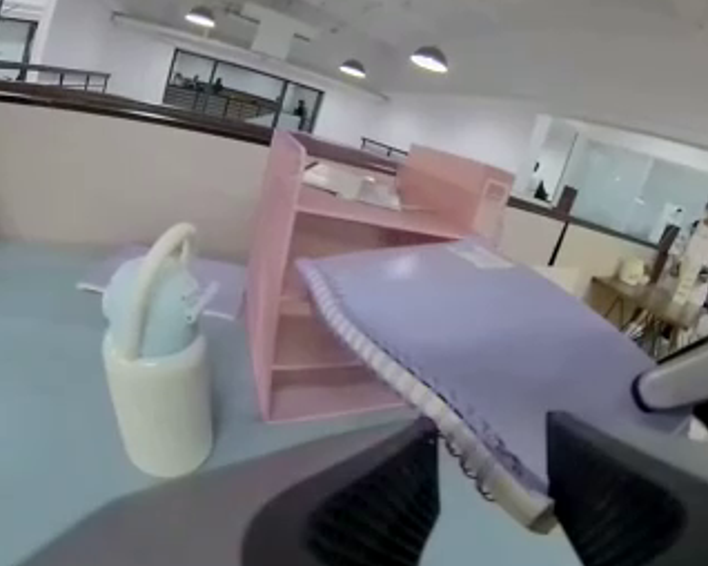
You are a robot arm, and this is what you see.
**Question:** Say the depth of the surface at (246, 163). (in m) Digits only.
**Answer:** 0.68

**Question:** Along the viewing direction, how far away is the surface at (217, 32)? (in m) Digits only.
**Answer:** 5.33

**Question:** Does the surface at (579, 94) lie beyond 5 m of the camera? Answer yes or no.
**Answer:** no

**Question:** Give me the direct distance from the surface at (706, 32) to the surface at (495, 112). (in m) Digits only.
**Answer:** 3.24

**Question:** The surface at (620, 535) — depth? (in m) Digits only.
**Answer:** 0.06

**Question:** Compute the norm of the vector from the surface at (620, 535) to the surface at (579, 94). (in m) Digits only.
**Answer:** 4.61

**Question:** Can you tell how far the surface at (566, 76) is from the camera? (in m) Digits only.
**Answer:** 3.16

